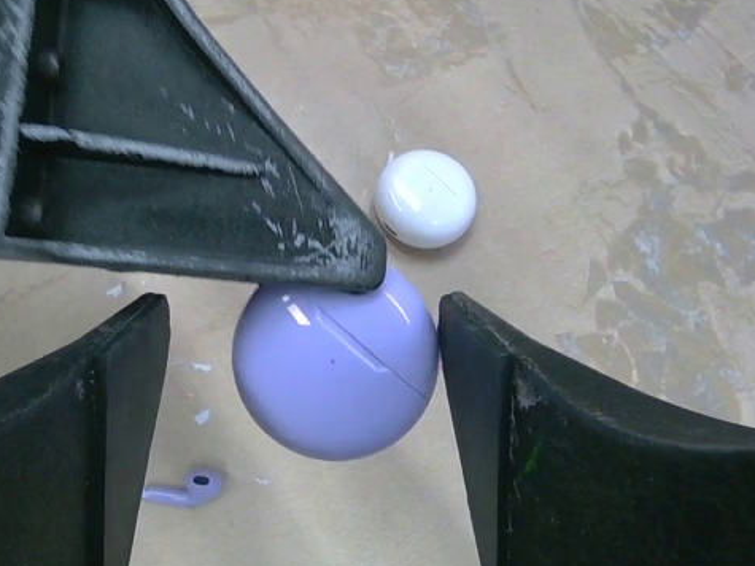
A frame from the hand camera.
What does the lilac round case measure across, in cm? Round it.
roughly 5 cm
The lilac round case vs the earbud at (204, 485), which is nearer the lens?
It looks like the lilac round case is nearer.
